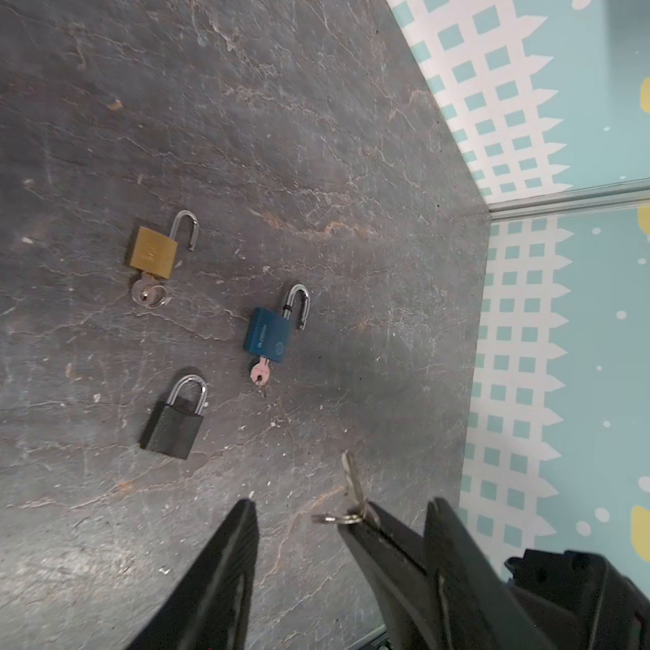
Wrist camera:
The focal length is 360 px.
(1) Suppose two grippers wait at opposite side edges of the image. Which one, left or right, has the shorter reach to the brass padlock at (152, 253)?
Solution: Left
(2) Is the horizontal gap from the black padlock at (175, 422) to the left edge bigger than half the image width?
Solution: No
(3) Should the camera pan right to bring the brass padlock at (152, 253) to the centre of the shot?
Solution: No
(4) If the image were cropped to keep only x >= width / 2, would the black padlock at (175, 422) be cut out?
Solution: Yes
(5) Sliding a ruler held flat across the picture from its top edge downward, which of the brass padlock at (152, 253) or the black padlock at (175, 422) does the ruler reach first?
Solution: The brass padlock
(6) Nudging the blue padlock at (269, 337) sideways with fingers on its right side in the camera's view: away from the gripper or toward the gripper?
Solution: Away from the gripper
